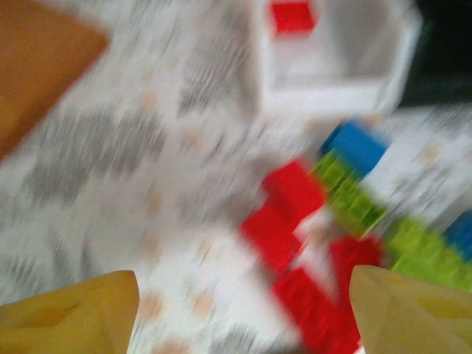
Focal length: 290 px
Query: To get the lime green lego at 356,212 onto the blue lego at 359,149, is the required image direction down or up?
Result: Up
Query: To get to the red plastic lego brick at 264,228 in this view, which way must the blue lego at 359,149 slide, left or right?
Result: Left
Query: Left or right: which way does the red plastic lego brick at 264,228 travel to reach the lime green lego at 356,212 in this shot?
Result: Right
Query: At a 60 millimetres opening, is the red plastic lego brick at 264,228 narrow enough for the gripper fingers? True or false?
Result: True
